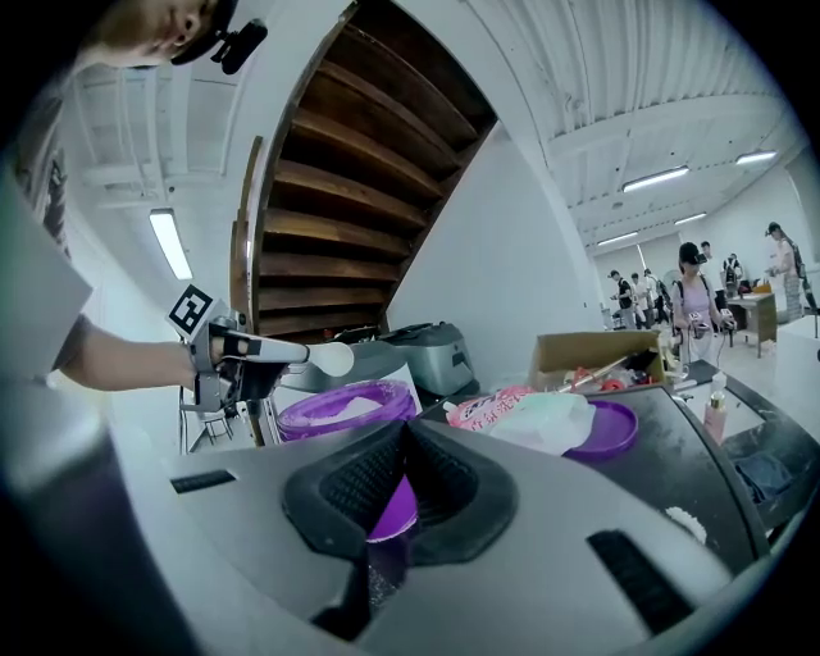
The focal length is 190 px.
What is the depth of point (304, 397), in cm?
47.8
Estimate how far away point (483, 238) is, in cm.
130.2
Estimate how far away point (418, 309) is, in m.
1.768
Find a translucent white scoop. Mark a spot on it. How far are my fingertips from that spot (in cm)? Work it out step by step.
Where the fingertips would meet: at (399, 416), depth ≈ 10.7 cm
Translucent white scoop: at (335, 359), depth ≈ 25.5 cm
Ahead = object depth - fingertip depth = 25.5 - 10.7 = 14.8 cm
Right of the fingertips ≈ -9.9 cm
Down from the fingertips ≈ -0.6 cm
Distance = sqrt(ahead^2 + right^2 + down^2) = sqrt(14.8^2 + (-9.9)^2 + (-0.6)^2) = 17.8 cm
